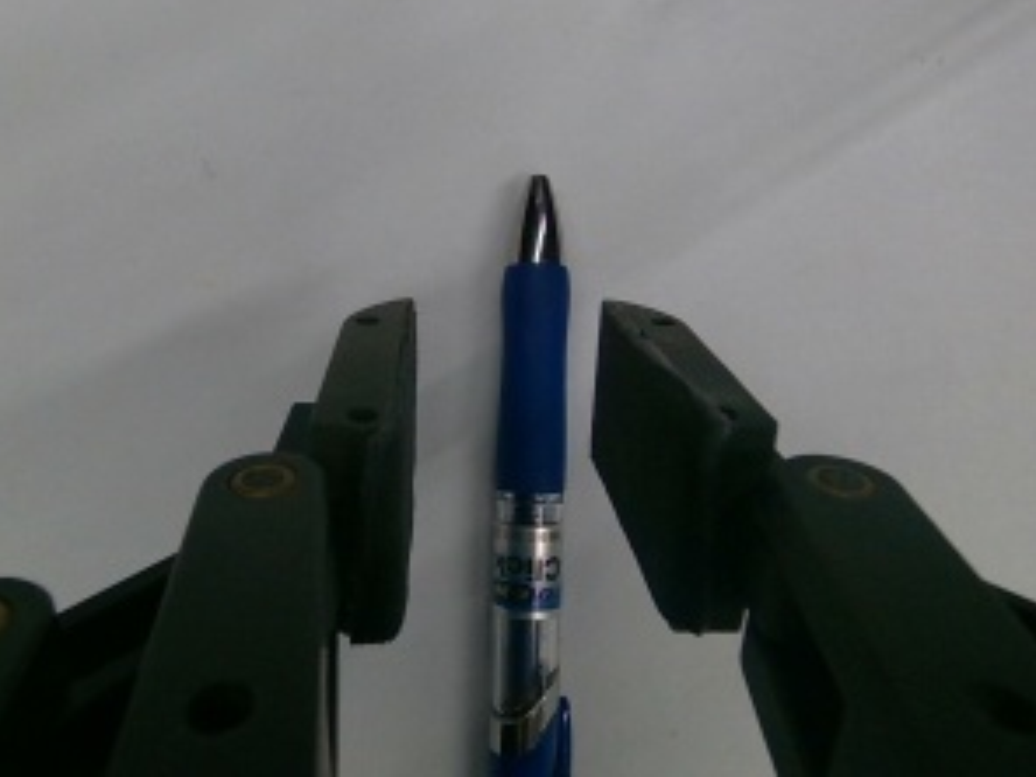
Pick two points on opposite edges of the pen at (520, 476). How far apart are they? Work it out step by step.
True size ≈ 1.1 cm
Endpoints: (495, 476), (561, 476)
Size in pixels = 561 - 495 = 66 px
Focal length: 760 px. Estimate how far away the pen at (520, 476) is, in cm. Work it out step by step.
Distance from the camera = focal length × true size / size in pixels = 760 × 1.1 / 66 = 12.7 cm
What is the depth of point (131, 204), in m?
0.129
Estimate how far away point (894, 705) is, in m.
0.051
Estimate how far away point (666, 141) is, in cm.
14.2
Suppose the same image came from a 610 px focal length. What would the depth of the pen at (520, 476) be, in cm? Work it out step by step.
Distance from the camera = focal length × true size / size in pixels = 610 × 1.1 / 66 = 10.2 cm
